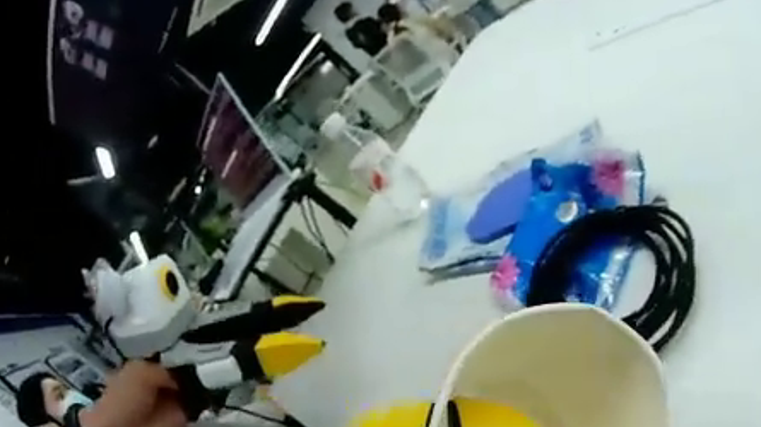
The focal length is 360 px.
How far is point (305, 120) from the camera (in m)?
5.09
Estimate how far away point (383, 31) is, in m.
2.92
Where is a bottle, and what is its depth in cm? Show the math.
Location: (377, 164)
Opposite edges: (359, 181), (391, 148)
Apparent span = sqrt((391 - 359)^2 + (181 - 148)^2) = 46 px
True span: about 6.1 cm
Depth = focal length * true span / apparent span = 360 * 6.1 / 46 = 47.7 cm
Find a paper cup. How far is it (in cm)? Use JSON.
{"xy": [563, 364], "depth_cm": 11.1}
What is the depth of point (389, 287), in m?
0.43
